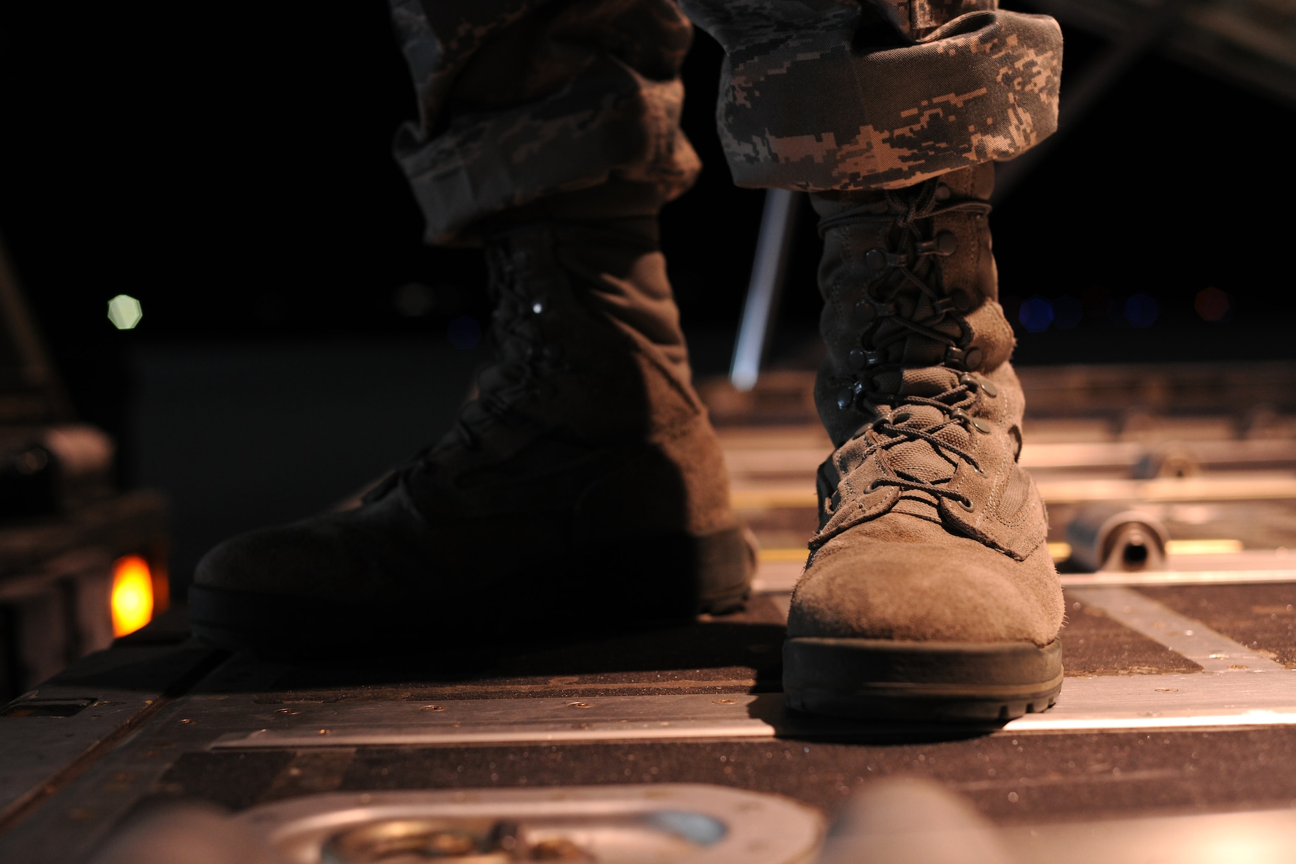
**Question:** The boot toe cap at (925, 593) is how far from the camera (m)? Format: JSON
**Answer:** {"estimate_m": 0.611}

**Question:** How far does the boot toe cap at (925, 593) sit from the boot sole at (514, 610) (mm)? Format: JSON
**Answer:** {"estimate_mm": 236}

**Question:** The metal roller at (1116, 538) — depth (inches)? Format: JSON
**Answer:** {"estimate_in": 36.3}

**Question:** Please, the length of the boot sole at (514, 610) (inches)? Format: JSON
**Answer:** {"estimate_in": 10.8}

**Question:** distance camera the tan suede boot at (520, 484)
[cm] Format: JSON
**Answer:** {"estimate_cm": 77.6}

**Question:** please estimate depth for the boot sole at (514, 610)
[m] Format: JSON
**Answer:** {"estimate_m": 0.770}

